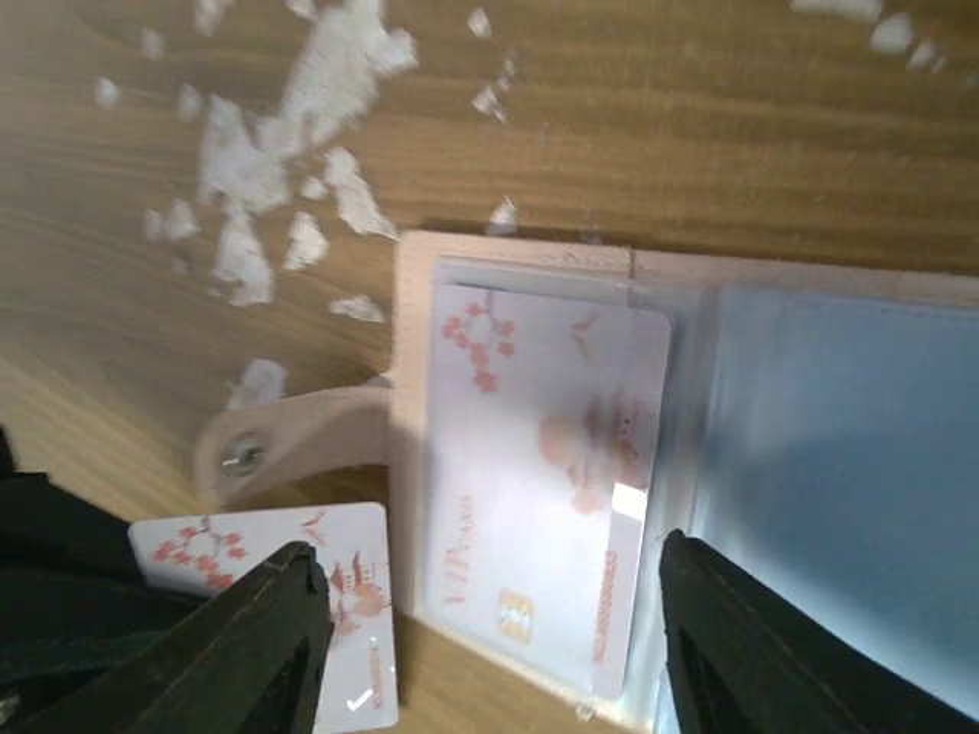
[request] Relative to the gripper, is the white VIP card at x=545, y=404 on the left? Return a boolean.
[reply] False
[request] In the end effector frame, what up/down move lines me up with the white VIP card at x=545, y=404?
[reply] 0.009 m up
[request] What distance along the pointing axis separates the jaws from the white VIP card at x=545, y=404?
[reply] Approx. 0.040 m
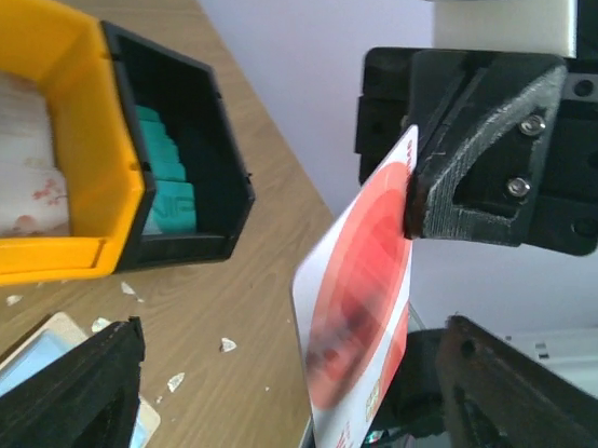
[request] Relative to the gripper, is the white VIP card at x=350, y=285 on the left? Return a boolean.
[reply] False
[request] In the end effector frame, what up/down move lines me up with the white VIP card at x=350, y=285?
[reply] 0.018 m up
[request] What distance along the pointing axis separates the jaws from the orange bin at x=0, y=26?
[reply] Approx. 0.222 m
